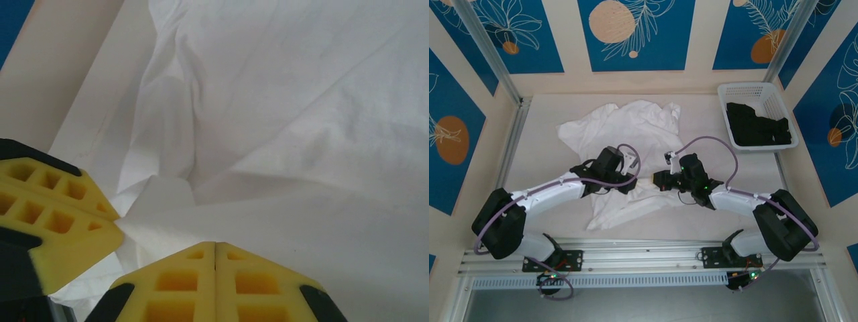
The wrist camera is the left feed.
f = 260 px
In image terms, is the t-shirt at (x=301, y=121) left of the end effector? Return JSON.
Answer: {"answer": false}
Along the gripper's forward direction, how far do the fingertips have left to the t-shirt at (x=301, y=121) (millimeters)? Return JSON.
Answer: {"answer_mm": 108}
